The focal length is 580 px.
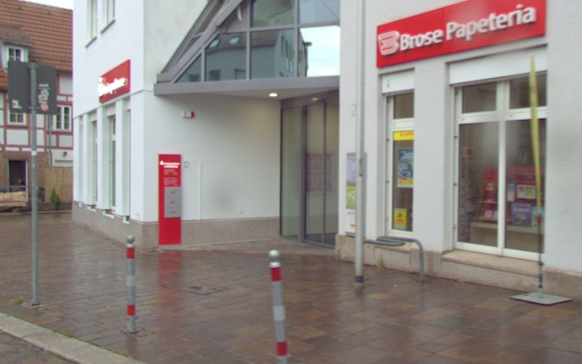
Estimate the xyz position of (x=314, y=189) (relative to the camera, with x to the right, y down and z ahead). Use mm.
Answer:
(541, 178, 13466)

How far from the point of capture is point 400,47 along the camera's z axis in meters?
8.77

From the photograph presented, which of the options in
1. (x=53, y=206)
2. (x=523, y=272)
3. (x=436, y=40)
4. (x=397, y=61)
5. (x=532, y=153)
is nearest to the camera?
(x=523, y=272)

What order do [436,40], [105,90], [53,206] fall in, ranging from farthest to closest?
[53,206], [105,90], [436,40]

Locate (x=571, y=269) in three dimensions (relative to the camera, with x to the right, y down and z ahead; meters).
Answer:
(3.20, 0.97, 6.68)

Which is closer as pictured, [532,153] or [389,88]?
[389,88]

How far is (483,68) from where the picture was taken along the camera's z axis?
25.4 feet

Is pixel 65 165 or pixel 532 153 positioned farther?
pixel 65 165

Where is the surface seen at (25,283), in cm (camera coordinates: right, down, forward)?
(-1252, 465, 2709)

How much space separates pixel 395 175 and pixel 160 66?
5277 millimetres

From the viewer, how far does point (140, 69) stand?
1159 centimetres

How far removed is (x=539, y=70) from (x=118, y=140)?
10470 mm

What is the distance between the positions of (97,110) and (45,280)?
1574 centimetres

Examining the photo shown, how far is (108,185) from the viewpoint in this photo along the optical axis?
48.8ft

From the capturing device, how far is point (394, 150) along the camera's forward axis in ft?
30.8

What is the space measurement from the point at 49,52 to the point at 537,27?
27.6m

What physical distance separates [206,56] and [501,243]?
6.33 metres

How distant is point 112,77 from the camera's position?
1345cm

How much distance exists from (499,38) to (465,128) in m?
1.38

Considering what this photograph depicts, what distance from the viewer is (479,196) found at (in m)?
8.82

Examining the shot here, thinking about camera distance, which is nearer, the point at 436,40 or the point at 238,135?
the point at 436,40

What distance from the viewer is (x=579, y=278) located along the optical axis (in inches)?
260

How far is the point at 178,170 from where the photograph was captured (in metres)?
11.7
